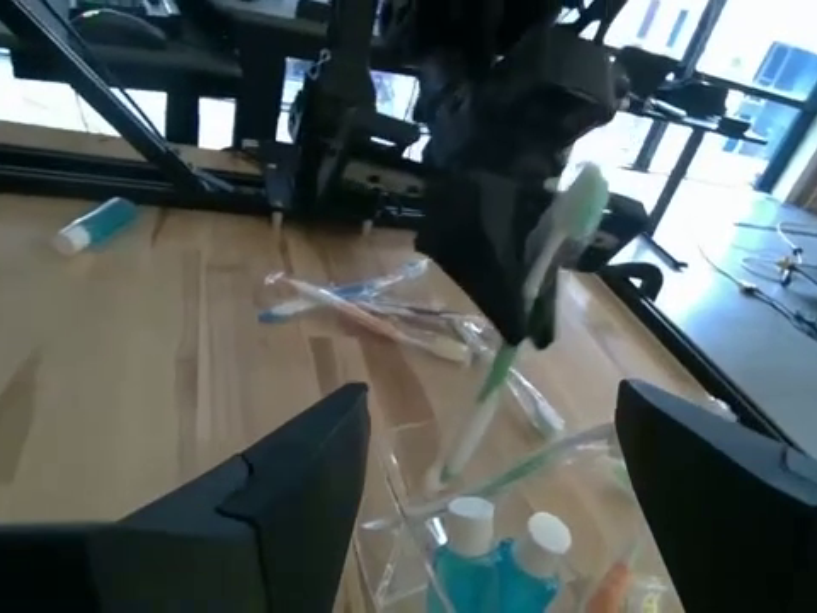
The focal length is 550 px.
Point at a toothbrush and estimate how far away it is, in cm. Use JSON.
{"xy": [569, 222], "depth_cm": 26.0}
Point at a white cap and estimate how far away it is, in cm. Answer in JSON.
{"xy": [543, 545], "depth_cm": 24.7}
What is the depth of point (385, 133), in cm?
25.4
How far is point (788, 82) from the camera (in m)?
4.148
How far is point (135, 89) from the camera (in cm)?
81.9
